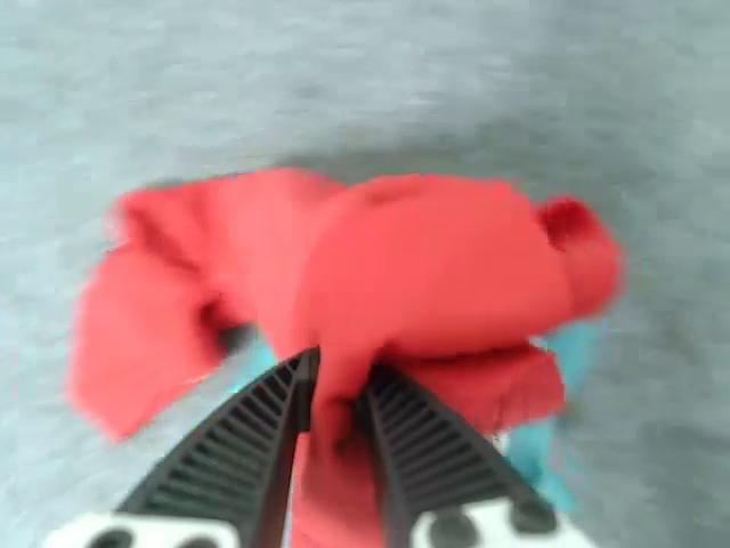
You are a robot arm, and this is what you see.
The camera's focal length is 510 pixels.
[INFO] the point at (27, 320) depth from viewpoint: 295 millimetres
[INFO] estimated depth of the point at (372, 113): 272 millimetres
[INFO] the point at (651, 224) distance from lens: 253 millimetres
